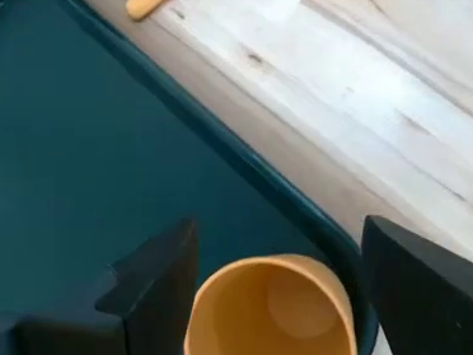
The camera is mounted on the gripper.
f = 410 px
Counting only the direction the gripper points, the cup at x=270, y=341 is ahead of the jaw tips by 10 cm.
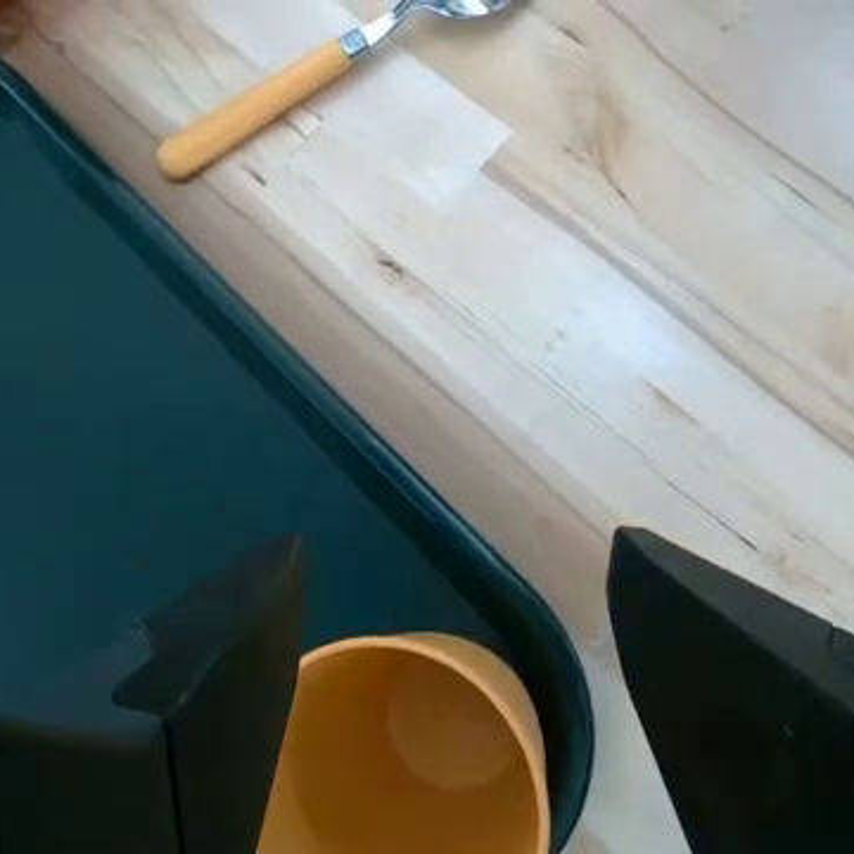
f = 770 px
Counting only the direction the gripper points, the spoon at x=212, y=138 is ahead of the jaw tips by 27 cm.
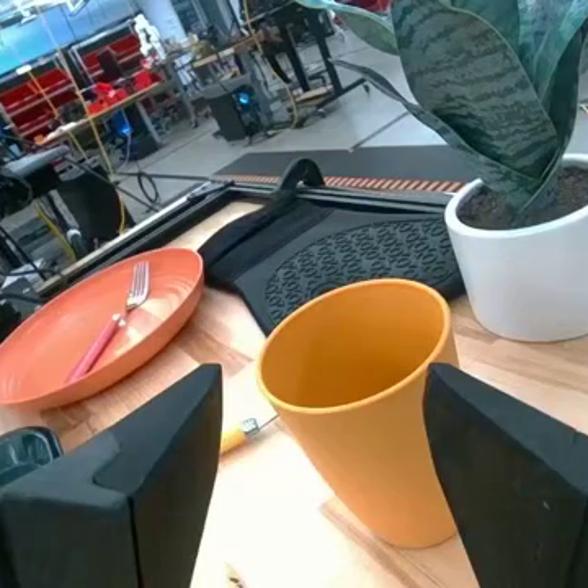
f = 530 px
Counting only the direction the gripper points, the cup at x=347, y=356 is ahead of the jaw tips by 13 cm.
